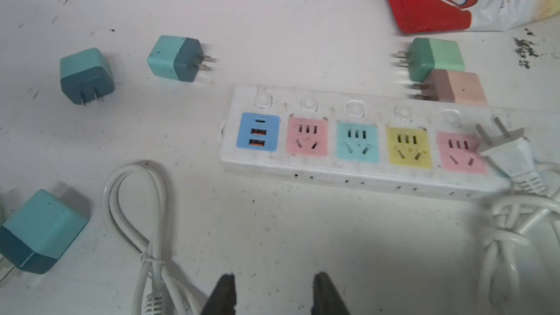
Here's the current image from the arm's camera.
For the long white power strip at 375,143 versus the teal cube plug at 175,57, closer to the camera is the long white power strip.
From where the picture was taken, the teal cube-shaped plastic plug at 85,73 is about 10.9 inches away.
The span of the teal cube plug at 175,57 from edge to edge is 2.1 inches.
